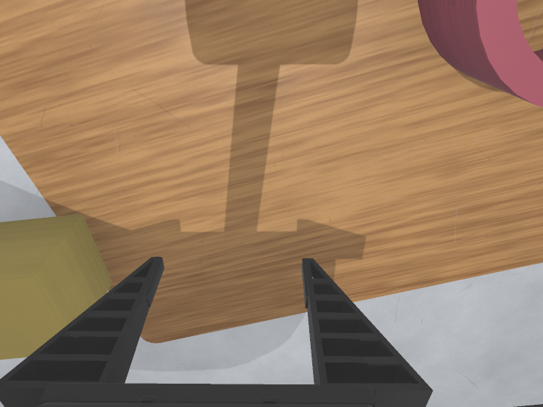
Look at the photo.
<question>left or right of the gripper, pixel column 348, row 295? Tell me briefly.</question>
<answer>Right.</answer>
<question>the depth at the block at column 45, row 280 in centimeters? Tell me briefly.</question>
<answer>Close to 16.6 centimeters.</answer>
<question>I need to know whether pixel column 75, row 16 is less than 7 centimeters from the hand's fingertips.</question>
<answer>No.</answer>
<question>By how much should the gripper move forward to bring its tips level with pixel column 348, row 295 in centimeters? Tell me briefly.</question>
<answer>4.4 centimeters ahead.</answer>
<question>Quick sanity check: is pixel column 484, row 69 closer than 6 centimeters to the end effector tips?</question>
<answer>No.</answer>
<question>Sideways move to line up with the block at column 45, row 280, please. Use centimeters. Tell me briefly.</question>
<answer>Just about 8.5 centimeters to the left.</answer>
